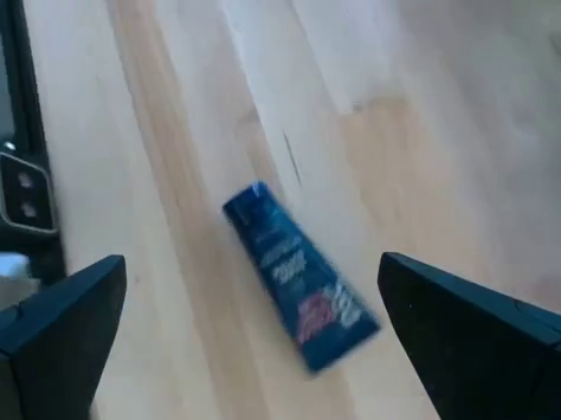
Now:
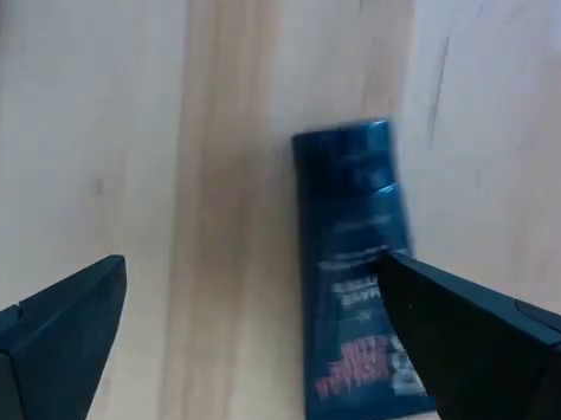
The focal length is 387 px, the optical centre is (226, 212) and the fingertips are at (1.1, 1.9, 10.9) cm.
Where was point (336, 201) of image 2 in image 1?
[252, 228]
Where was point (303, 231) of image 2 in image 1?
[249, 253]
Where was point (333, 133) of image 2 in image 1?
[239, 197]
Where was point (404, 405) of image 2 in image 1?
[355, 331]
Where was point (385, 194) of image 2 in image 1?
[276, 215]
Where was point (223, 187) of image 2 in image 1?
[203, 251]
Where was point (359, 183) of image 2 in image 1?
[257, 213]
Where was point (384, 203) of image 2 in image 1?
[278, 220]
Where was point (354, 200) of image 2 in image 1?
[260, 223]
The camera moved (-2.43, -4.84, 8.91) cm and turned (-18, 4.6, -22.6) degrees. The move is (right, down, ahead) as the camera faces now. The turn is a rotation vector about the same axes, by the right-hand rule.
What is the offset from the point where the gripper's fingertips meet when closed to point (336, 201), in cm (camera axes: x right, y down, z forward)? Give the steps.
In image 1: (252, 228)
Lens distortion: small
Corrected for the turn = (252, 228) rotated by (18, -4.6, 22.6) degrees = (238, 110)
Disparity in x = 238 - 336 = -98 px
Pixels from centre = 238 - 226 = 12 px
Depth = (focal length · move right - pixels from centre · move ahead) / disparity = (387 · (-2.43) - 12 · 8.91) / (-98) = (-940.41 - 106.92) / (-98) = -1047.33 / (-98) = 10.7 cm
Right of the camera = (x - centre x) · depth / focal length = (336 - 226) · 10.7 / 387 = 3.0 cm
Down from the camera = (y - centre y) · depth / focal length = (201 - 212) · 10.7 / 387 = -0.3 cm
From the fingertips = (right, down, depth) - fingertips = (3.0, -0.3, 10.7) - (1.1, 1.9, 10.9) = (1.9, -2.2, -0.2) cm
Is that point where the fingertips would close? no
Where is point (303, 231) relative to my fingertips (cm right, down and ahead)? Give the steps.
In image 1: (249, 253)
Lens distortion: small
Corrected for the turn = (249, 253) rotated by (18, -4.6, 22.6) degrees = (225, 133)
Disparity in y = 133 - 231 = -98 px
Pixels from centre = 133 - 212 = -79 px
Depth = (focal length · move down - pixels from centre · move ahead) / disparity = (387 · (-4.84) - (-79) · 8.91) / (-98) = (-1873.08 - (-703.89)) / (-98) = -1169.19 / (-98) = 11.9 cm
Right of the camera = (x - centre x) · depth / focal length = (303 - 226) · 11.9 / 387 = 2.4 cm
Down from the camera = (y - centre y) · depth / focal length = (231 - 212) · 11.9 / 387 = 0.6 cm
From the fingertips = (right, down, depth) - fingertips = (2.4, 0.6, 11.9) - (1.1, 1.9, 10.9) = (1.3, -1.3, 1.0) cm
Is that point where the fingertips would close? maybe
